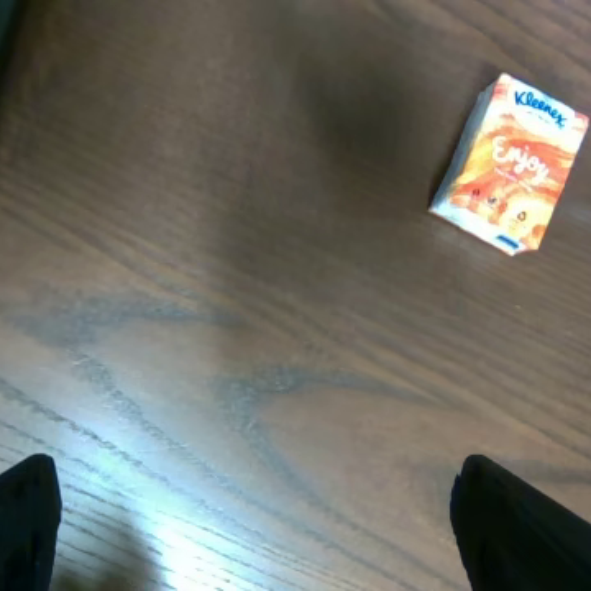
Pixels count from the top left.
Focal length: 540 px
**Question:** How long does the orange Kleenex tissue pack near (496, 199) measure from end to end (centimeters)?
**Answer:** approximately 7.4 centimeters

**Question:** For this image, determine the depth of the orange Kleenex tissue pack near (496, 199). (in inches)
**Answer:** approximately 9.8 inches

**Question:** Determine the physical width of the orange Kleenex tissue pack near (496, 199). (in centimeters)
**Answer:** approximately 5.2 centimeters

